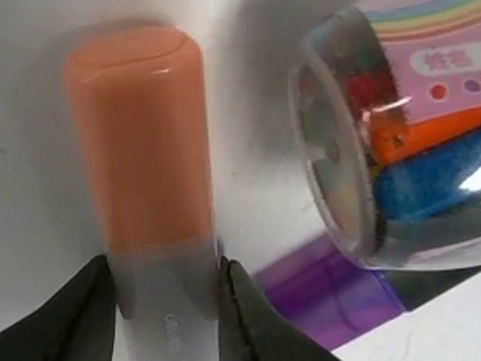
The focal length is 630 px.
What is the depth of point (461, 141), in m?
0.09
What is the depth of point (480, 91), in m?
0.08
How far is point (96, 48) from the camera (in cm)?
10.9
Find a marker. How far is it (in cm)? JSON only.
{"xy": [136, 91], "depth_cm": 10.7}
